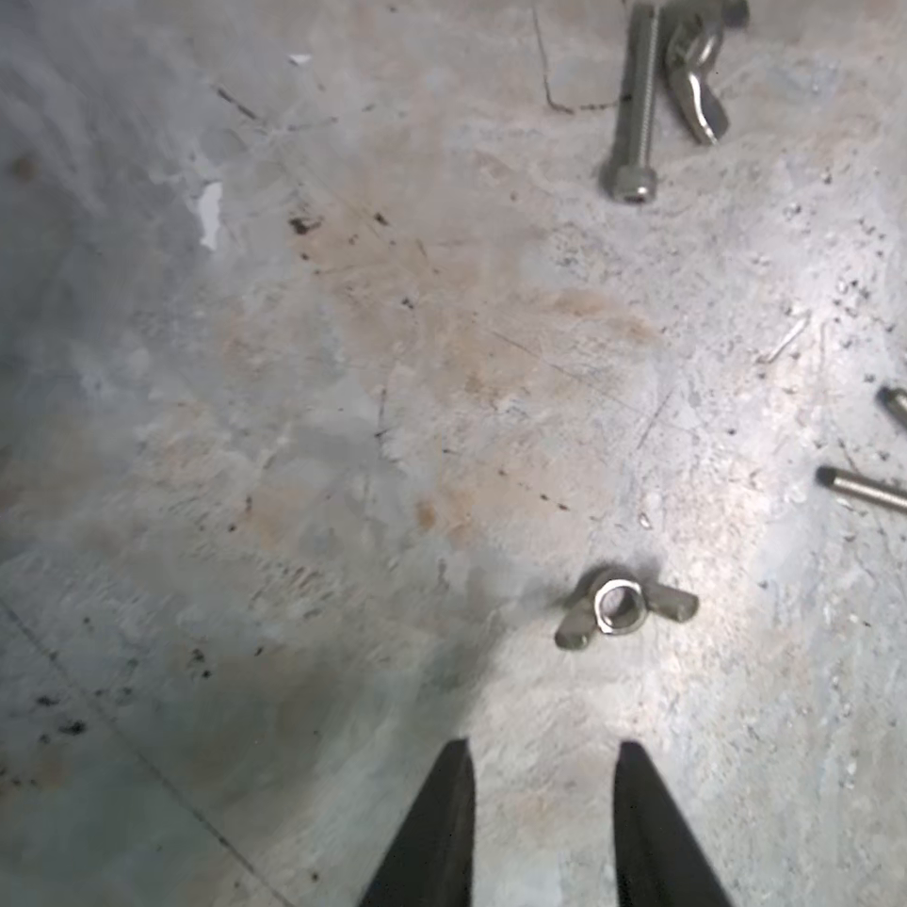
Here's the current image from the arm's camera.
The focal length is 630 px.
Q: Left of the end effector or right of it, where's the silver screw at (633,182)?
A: Right
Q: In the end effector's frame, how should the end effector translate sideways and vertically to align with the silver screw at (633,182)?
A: Right by 17 mm and up by 67 mm
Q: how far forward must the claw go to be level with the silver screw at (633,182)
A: ~66 mm
